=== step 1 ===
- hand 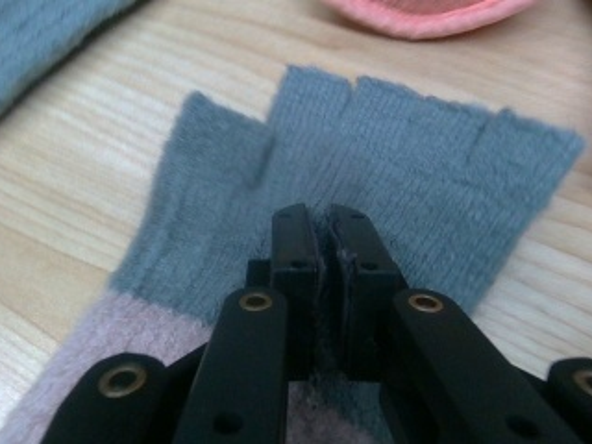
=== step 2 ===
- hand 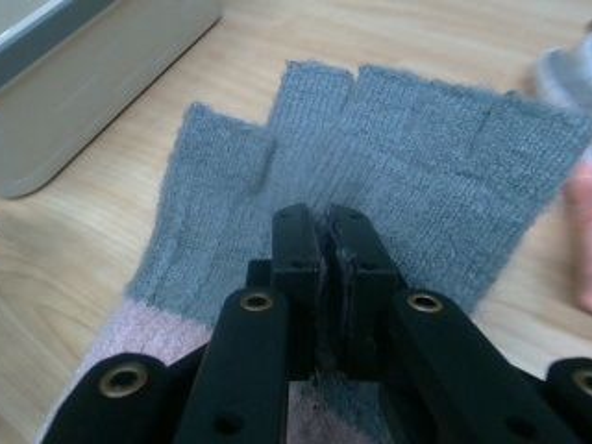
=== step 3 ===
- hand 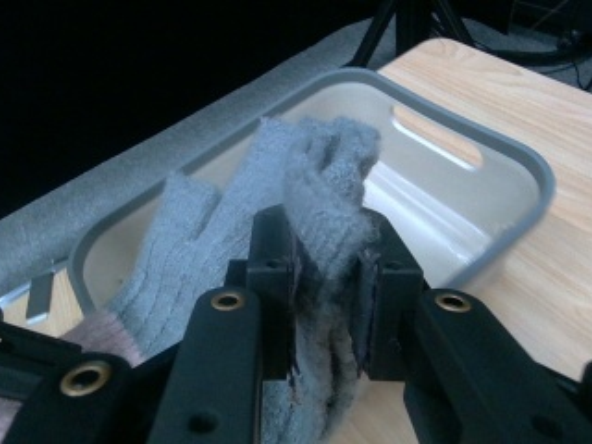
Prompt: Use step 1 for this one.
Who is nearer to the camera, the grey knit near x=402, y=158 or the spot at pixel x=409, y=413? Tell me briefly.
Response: The spot at pixel x=409, y=413 is in front.

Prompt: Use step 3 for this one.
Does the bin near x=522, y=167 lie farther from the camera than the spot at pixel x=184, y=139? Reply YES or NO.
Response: NO

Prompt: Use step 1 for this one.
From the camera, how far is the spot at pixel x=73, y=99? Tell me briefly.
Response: About 14.5 centimetres from the camera.

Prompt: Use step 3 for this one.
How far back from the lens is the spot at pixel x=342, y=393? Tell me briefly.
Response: The camera is 9.5 centimetres from the spot at pixel x=342, y=393.

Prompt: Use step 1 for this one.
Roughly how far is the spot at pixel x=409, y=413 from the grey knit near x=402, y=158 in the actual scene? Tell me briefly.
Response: Straight line: 7.2 centimetres.

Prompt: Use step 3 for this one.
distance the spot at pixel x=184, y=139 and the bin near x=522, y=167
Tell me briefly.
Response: It comes to 123.0 centimetres.

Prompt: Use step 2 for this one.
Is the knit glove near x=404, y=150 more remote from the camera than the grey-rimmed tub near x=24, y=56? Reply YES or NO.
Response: NO

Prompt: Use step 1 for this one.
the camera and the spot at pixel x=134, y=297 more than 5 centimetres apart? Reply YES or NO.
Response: YES

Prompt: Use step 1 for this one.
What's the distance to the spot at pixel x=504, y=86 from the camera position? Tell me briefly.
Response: The spot at pixel x=504, y=86 sits about 15.6 centimetres away.

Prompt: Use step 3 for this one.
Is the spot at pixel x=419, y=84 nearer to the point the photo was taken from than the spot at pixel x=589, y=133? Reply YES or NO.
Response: NO

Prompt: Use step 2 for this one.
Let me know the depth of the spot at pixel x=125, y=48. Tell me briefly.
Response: 26.6 centimetres.

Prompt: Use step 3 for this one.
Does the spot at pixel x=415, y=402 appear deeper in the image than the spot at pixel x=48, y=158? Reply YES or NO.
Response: NO

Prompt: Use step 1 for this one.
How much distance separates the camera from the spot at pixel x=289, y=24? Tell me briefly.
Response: It's 16.6 centimetres away.

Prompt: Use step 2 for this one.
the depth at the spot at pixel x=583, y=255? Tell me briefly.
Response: I'd estimate 20.0 centimetres.

